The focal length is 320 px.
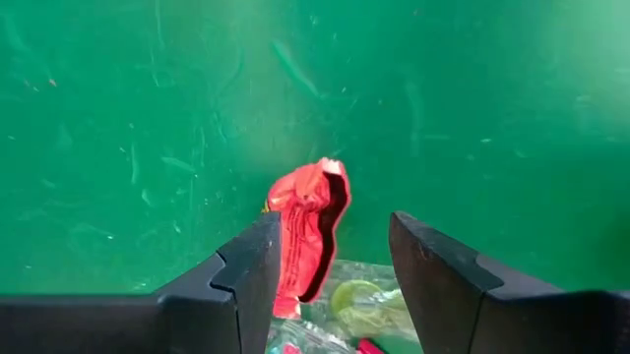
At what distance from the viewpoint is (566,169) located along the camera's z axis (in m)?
0.14

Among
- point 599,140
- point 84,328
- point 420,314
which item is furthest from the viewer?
point 599,140

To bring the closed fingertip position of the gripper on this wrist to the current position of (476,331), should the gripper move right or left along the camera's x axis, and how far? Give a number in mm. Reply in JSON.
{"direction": "right", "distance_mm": 21}

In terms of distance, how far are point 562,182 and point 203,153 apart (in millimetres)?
166

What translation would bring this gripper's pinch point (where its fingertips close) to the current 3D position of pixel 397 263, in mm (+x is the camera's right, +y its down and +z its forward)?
(15, 9, -10)

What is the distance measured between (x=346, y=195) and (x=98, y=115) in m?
0.13

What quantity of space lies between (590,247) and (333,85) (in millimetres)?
137

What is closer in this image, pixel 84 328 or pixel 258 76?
pixel 84 328

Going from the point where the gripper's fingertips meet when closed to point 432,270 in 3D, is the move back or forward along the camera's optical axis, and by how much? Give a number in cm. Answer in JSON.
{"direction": "back", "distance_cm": 3.3}

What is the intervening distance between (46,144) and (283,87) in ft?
0.42

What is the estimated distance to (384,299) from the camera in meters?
0.15

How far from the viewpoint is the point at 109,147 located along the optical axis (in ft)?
0.53

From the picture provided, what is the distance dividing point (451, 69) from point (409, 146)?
3.9 centimetres

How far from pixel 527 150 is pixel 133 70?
0.19m

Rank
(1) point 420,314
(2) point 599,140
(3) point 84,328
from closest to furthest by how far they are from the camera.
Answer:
(3) point 84,328
(1) point 420,314
(2) point 599,140

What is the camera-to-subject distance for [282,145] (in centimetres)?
15.3

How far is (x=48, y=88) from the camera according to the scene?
0.534 ft

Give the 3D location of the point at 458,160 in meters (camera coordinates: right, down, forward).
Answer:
(0.066, -0.006, 0.146)

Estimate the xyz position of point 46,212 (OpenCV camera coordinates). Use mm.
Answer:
(-139, 20, 166)

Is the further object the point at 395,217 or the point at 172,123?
the point at 172,123

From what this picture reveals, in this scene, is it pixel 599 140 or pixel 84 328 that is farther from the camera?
pixel 599 140

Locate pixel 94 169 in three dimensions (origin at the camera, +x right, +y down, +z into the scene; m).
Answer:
(-0.112, -0.002, 0.162)

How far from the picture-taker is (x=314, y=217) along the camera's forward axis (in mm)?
136

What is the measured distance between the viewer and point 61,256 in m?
0.17

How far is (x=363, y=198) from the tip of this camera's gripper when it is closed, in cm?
4.3

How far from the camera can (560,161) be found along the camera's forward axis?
0.465 feet

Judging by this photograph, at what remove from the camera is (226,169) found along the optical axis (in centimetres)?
15.6
